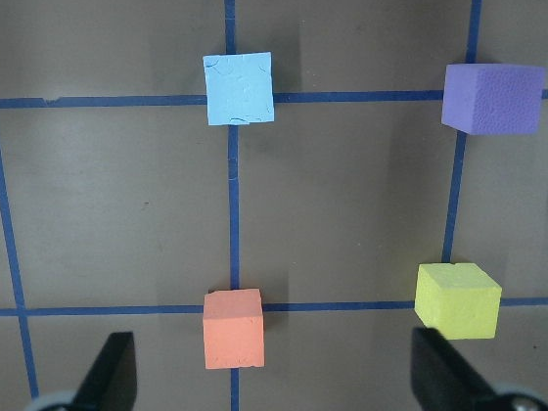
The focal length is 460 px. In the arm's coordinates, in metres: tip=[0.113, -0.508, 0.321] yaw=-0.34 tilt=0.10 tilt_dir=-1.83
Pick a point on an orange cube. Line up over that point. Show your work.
Orange cube: pixel (233, 315)
Going straight down, the gripper lands at: (246, 167)
Gap right in the picture ≈ -0.017 m
Gap up in the picture ≈ -0.144 m
Picture right, in the arm's axes = (cos(yaw), sin(yaw)) = (cos(-0.34), sin(-0.34)) = (0.943, -0.333)
Picture up, in the arm's axes = (-sin(yaw), cos(yaw)) = (0.333, 0.943)
Move = gap right × picture right + gap up × picture up = -0.017 × (0.943, -0.333) + (-0.144) × (0.333, 0.943) = (-0.064, -0.130) m
Goal = tip + move = (0.113, -0.508) + (-0.064, -0.130) = (0.049, -0.638) m
Length of the move = √((-0.064)² + (-0.130)²) = 0.145 m
Lined up before moving (within 0.02 m)? 0.145 ≥ 0.02, so no
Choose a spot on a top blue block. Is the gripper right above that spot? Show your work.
Top blue block: pixel (240, 100)
Going straight down, the gripper lands at: (246, 167)
Gap right in the picture ≈ -0.004 m
Gap up in the picture ≈ 0.073 m
Picture right, in the arm's axes = (cos(yaw), sin(yaw)) = (cos(-0.34), sin(-0.34)) = (0.943, -0.333)
Picture up, in the arm's axes = (-sin(yaw), cos(yaw)) = (0.333, 0.943)
Move = gap right × picture right + gap up × picture up = -0.004 × (0.943, -0.333) + 0.073 × (0.333, 0.943) = (0.021, 0.070) m
Goal = tip + move = (0.113, -0.508) + (0.021, 0.070) = (0.134, -0.438) m
Length of the move = √(0.021² + 0.070²) = 0.073 m
Lined up (within 0.02 m)? 0.073 ≥ 0.02, so no
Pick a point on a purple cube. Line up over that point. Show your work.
Purple cube: pixel (490, 98)
Going straight down, the gripper lands at: (246, 167)
Gap right in the picture ≈ 0.214 m
Gap up in the picture ≈ 0.068 m
Picture right, in the arm's axes = (cos(yaw), sin(yaw)) = (cos(-0.34), sin(-0.34)) = (0.943, -0.333)
Picture up, in the arm's axes = (-sin(yaw), cos(yaw)) = (0.333, 0.943)
Move = gap right × picture right + gap up × picture up = 0.214 × (0.943, -0.333) + 0.068 × (0.333, 0.943) = (0.224, -0.007) m
Goal = tip + move = (0.113, -0.508) + (0.224, -0.007) = (0.337, -0.515) m
Length of the move = √(0.224² + (-0.007)²) = 0.224 m
Lined up before moving (within 0.02 m)? 0.224 ≥ 0.02, so no
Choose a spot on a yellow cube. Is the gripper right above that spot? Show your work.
Yellow cube: pixel (457, 297)
Going straight down, the gripper lands at: (246, 167)
Gap right in the picture ≈ 0.207 m
Gap up in the picture ≈ -0.128 m
Picture right, in the arm's axes = (cos(yaw), sin(yaw)) = (cos(-0.34), sin(-0.34)) = (0.943, -0.333)
Picture up, in the arm's axes = (-sin(yaw), cos(yaw)) = (0.333, 0.943)
Move = gap right × picture right + gap up × picture up = 0.207 × (0.943, -0.333) + (-0.128) × (0.333, 0.943) = (0.153, -0.190) m
Goal = tip + move = (0.113, -0.508) + (0.153, -0.190) = (0.266, -0.698) m
Length of the move = √(0.153² + (-0.190)²) = 0.244 m
Lined up (within 0.02 m)? 0.244 ≥ 0.02, so no
